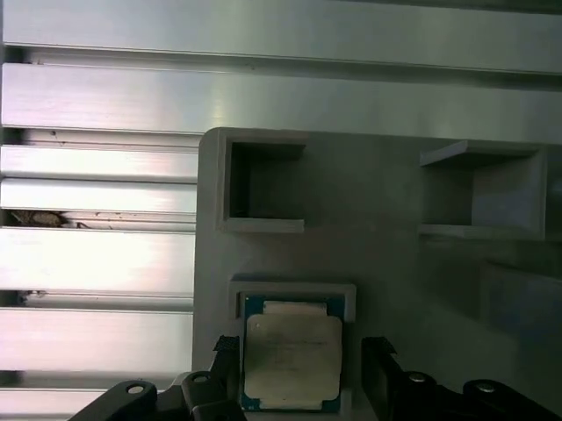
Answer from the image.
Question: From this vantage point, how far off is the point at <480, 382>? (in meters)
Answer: 0.102 meters

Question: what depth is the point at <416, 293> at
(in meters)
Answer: 0.171 meters

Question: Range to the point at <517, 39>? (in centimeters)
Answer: 17.7 centimeters

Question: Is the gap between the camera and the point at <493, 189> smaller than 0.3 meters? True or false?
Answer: true

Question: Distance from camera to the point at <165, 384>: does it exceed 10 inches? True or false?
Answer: false

